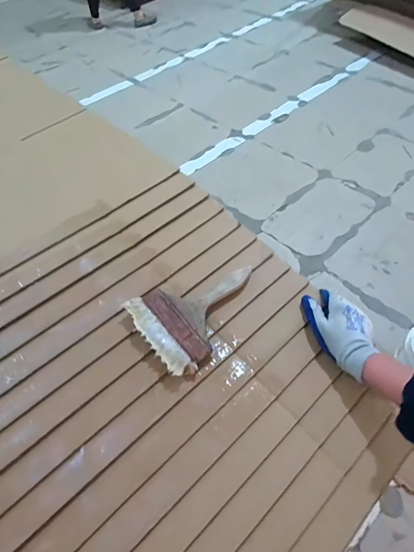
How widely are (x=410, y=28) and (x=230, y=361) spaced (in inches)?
90.27

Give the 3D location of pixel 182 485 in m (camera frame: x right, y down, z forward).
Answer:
(-0.030, 0.256, 0.419)

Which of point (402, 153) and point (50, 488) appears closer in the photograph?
point (50, 488)

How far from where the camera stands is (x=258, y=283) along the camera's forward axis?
55.0cm

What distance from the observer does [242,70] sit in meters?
2.16

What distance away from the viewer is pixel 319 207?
1472 millimetres

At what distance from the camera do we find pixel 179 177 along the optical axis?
0.65m

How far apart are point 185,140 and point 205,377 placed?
168.9 cm

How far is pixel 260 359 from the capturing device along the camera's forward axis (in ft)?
1.65

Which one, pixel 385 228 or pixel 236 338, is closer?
pixel 236 338

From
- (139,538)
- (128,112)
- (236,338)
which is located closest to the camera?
(139,538)

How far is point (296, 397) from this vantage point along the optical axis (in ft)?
1.58

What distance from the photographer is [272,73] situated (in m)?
2.14

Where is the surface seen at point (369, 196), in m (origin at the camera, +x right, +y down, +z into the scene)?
(0.689, -0.339, 1.455)

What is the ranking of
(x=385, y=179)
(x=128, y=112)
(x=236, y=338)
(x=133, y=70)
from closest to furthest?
(x=236, y=338) < (x=385, y=179) < (x=128, y=112) < (x=133, y=70)

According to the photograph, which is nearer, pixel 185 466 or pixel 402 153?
pixel 185 466

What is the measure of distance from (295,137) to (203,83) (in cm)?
76.9

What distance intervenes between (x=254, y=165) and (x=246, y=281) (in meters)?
1.31

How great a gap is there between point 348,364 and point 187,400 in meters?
0.23

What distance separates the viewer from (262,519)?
41.3 centimetres

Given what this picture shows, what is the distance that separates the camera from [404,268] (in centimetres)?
124.9

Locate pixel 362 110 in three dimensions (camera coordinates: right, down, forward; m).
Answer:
(0.886, -0.945, 1.951)

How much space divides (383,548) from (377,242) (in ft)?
3.13
